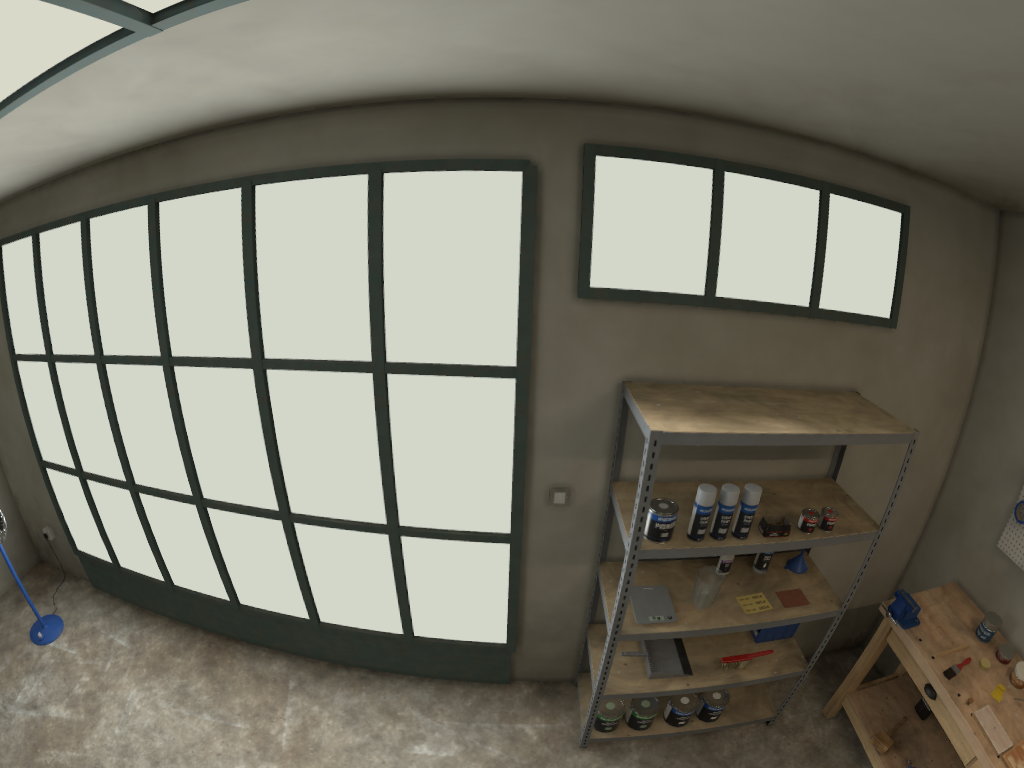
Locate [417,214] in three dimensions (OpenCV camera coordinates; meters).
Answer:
(-0.328, -0.588, 1.545)

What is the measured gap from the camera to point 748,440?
129.6 cm

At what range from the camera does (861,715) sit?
1.548m

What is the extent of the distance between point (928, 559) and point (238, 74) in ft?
12.335

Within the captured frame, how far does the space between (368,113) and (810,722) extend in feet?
11.881

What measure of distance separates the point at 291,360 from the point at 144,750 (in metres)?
2.307

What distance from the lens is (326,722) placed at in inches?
75.11

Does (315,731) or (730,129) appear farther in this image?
(315,731)

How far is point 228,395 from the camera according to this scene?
1797 mm

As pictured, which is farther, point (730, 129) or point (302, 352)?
point (302, 352)

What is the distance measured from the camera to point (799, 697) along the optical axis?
198.0cm

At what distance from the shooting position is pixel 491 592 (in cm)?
206.6

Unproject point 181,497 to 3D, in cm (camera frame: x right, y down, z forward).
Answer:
(-169.8, 58.3, 196.8)

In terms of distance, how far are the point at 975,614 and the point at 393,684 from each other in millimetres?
3155

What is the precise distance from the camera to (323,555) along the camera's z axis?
2.047m

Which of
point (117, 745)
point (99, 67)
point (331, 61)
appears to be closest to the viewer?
point (99, 67)

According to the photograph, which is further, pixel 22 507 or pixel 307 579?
pixel 22 507

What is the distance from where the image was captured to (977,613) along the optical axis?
1.331 metres

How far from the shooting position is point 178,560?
216.0 centimetres

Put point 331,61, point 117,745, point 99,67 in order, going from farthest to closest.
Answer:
point 117,745
point 331,61
point 99,67

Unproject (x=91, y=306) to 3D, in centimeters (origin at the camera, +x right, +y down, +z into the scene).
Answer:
(-206.8, -38.1, 165.2)

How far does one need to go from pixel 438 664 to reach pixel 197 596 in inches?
59.88

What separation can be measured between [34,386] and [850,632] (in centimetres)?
538.7
